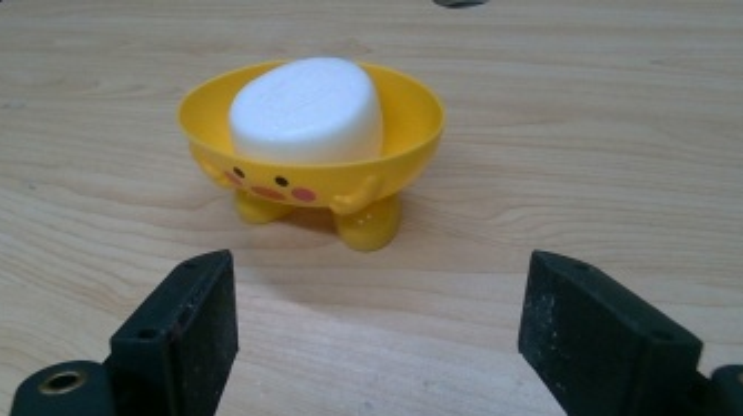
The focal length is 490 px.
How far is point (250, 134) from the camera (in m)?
0.19
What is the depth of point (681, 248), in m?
0.20
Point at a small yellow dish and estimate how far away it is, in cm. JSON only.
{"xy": [312, 179], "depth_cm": 18.5}
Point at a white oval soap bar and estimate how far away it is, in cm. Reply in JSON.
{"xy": [305, 107], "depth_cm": 19.5}
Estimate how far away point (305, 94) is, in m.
0.20
